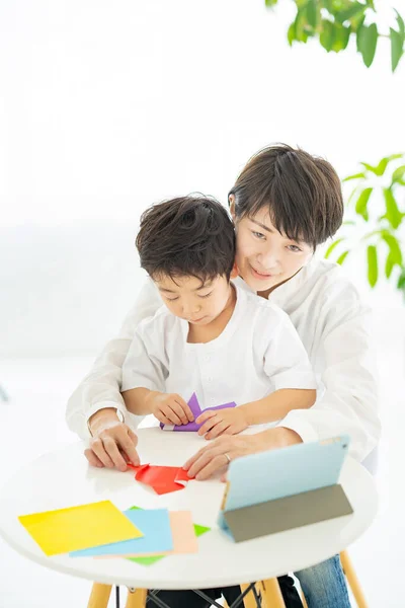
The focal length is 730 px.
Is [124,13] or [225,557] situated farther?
[124,13]

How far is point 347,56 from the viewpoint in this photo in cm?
422

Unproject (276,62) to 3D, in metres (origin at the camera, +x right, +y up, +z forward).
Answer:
(0.43, 1.40, 4.25)

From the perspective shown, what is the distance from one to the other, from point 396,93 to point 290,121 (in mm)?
661

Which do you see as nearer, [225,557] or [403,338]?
[225,557]

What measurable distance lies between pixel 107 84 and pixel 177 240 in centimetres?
318

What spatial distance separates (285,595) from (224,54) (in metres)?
3.40

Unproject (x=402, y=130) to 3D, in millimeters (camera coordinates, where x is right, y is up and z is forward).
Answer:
(1228, 1066, 4504)

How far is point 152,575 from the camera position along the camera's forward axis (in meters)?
0.94

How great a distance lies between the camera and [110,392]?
1544mm

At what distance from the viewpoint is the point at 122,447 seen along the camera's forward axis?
134cm

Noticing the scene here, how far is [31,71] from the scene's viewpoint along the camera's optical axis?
4.36 meters

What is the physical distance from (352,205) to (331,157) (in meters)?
0.95

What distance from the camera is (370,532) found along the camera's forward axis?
251cm

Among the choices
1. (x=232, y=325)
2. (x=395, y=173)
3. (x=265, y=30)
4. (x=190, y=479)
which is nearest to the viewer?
(x=190, y=479)

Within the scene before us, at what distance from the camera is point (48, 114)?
14.5 feet

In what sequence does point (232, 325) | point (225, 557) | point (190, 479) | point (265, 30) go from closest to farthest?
point (225, 557), point (190, 479), point (232, 325), point (265, 30)

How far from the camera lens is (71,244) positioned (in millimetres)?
4645

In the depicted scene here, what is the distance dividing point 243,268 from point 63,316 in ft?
11.0

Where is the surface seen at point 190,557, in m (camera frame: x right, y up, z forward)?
(-0.02, -0.34, 0.98)

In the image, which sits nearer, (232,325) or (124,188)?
(232,325)

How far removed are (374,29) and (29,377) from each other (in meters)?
2.83

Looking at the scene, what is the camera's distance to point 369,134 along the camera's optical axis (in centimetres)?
446
